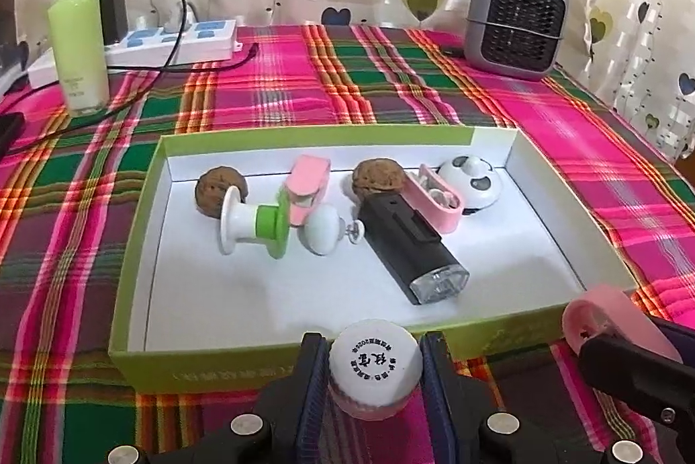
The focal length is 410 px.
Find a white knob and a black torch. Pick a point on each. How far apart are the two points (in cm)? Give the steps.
White knob: pixel (319, 230), depth ~ 20.3 cm
Black torch: pixel (413, 247), depth ~ 19.9 cm
Difference across the image ~ 4.7 cm
Depth difference = 20.3 - 19.9 = 0.4 cm
Straight-line distance = sqrt(difference across the image**2 + depth difference**2) = sqrt(4.7**2 + 0.4**2) = 4.7 cm
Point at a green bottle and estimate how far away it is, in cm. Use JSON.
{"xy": [76, 39], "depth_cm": 24.6}
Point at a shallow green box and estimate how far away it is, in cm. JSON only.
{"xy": [238, 368], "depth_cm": 14.1}
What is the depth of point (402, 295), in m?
0.205
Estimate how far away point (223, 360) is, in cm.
13.6
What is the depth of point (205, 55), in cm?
37.9
